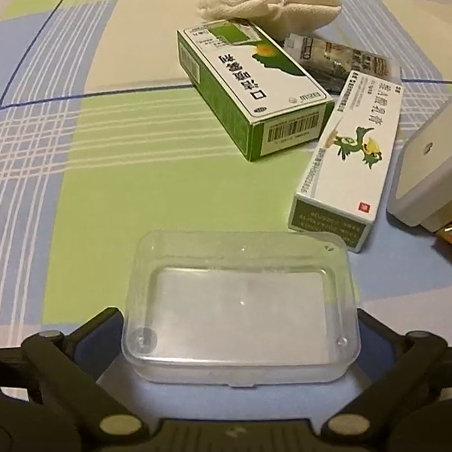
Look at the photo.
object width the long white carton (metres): 0.038
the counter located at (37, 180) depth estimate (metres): 0.210
